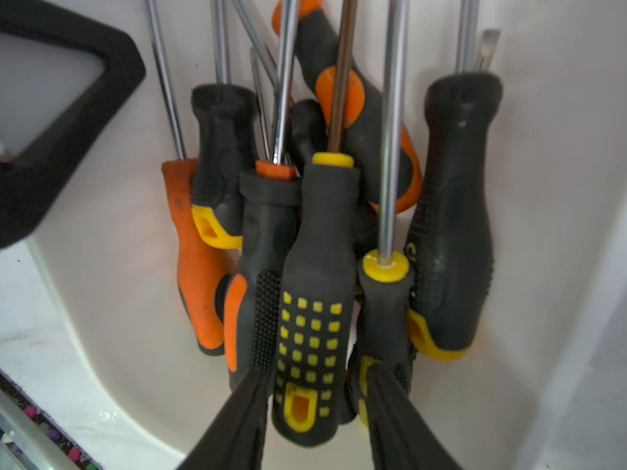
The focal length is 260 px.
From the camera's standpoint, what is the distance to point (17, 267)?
0.231 metres

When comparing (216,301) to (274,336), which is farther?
(216,301)

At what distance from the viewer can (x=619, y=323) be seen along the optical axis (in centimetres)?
12.0

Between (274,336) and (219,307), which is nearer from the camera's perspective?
(274,336)

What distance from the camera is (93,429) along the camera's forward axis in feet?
0.638

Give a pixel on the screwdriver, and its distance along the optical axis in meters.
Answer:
(313, 310), 0.085 meters

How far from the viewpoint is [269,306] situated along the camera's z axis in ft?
0.320

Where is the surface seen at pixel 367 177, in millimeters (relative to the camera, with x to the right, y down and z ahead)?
(19, -19, 94)

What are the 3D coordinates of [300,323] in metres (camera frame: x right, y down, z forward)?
(-0.004, 0.027, 0.086)

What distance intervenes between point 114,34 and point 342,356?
12.9 centimetres

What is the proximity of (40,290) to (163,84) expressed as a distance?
8.80 inches

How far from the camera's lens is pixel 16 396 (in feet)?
0.738

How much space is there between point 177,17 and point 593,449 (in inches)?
10.02

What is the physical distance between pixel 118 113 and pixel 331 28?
0.086 meters

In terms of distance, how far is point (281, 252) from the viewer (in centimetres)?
9.8

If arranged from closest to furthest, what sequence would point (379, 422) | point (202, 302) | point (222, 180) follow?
point (379, 422)
point (222, 180)
point (202, 302)

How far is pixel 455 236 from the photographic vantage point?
0.087 meters

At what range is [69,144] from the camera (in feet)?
0.263
